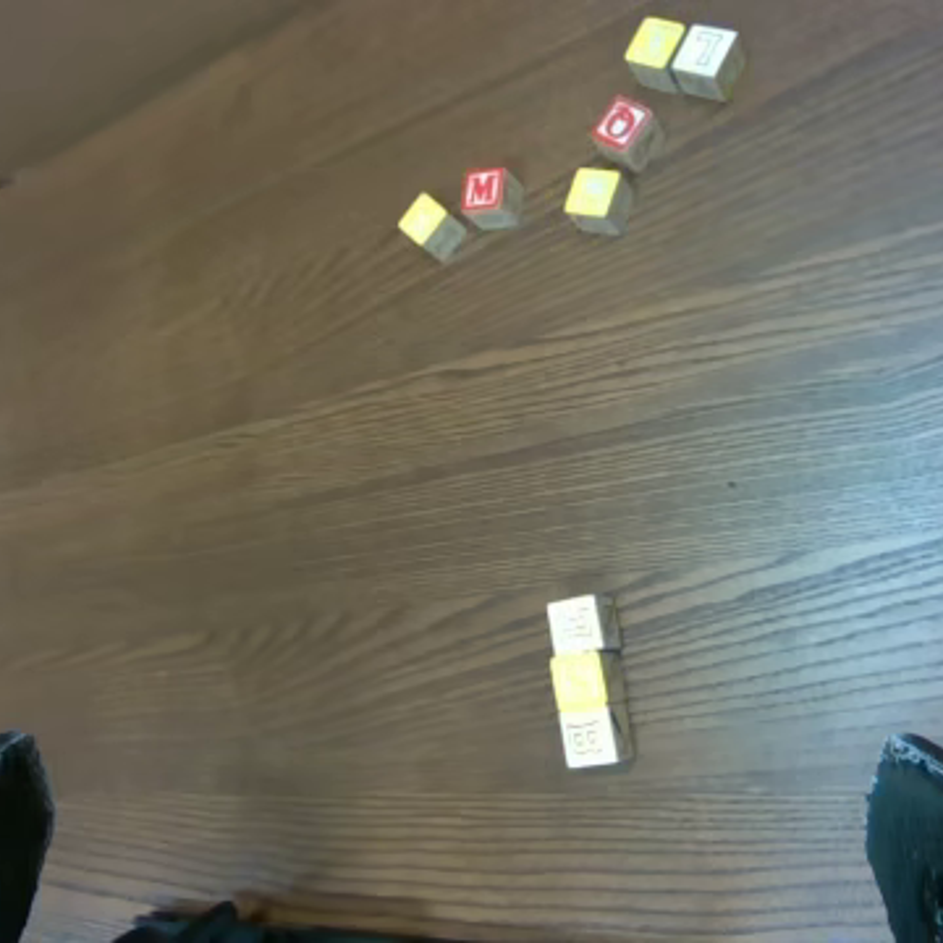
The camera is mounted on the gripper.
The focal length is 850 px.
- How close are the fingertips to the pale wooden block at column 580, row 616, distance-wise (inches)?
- Around 15.5 in to the pale wooden block at column 580, row 616.
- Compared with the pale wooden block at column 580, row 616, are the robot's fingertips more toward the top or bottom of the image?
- The robot's fingertips are nearer the bottom of the image than the pale wooden block at column 580, row 616.
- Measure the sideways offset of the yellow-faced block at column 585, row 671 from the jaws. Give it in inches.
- It comes to 2.8 in to the right.
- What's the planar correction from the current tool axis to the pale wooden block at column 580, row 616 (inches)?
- The sideways and vertical offset from the gripper's axis to the pale wooden block at column 580, row 616 is 2.7 in to the right and 8.0 in down.
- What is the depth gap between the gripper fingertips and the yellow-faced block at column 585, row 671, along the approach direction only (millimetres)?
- 311 mm from the fingertips.
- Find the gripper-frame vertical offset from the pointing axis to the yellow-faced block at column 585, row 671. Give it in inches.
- The up/down offset of the yellow-faced block at column 585, row 671 from the tool axis, in the gripper frame, is 9.0 in down.
